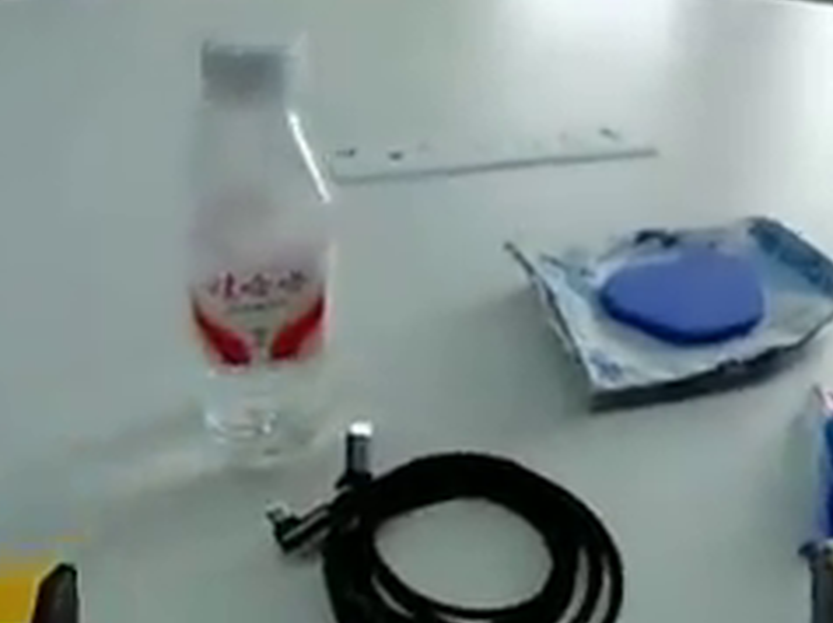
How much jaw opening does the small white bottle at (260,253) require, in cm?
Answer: Looks like 5 cm.
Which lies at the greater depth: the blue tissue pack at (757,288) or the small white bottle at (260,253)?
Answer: The blue tissue pack, by depth.
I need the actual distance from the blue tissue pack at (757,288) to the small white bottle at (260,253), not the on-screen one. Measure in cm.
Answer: 32 cm or so.
